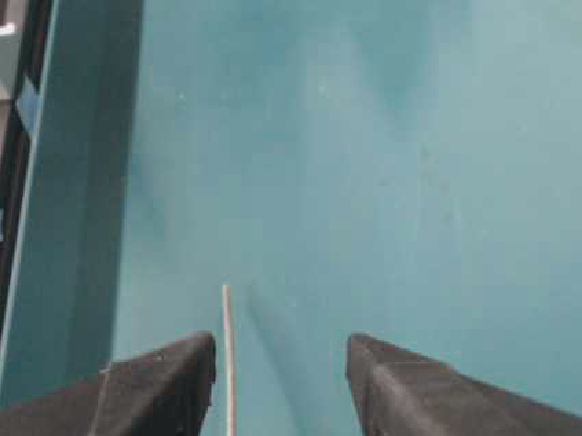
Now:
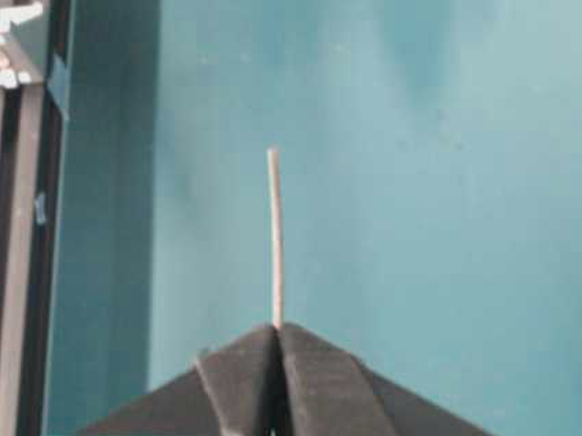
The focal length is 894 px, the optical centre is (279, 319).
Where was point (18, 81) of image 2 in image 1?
out of view
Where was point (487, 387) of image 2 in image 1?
hidden
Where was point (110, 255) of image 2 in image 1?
[71, 285]
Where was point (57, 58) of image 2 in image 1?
[27, 81]
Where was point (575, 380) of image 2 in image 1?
hidden
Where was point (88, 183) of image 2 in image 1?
[53, 212]
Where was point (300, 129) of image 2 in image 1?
[277, 166]
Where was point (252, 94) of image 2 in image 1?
[229, 130]
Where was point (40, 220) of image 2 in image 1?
out of view
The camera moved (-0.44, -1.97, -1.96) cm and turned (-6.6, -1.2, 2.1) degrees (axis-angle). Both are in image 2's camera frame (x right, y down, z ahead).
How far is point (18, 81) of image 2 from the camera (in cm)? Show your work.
In image 1: out of view, so can't triangulate
Depth ≈ 28.5 cm
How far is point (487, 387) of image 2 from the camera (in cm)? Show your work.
In image 1: hidden, so can't triangulate
Depth ≈ 28.1 cm
